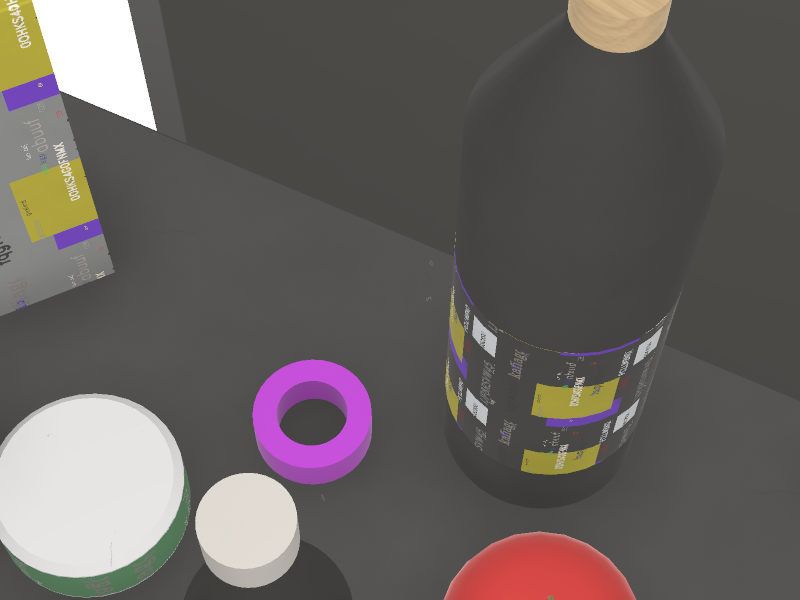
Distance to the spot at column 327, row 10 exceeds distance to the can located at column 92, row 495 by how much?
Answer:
35 cm farther.
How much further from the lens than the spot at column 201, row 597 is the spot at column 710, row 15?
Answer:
Around 35 cm deeper.
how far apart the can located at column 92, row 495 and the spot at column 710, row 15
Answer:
roughly 43 cm
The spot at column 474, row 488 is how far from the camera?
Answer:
It's about 72 cm away.
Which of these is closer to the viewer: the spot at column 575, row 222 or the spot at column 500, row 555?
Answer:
The spot at column 575, row 222, it seems.
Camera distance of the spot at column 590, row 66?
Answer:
The camera is 48 cm from the spot at column 590, row 66.
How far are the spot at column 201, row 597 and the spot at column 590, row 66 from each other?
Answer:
approx 21 cm
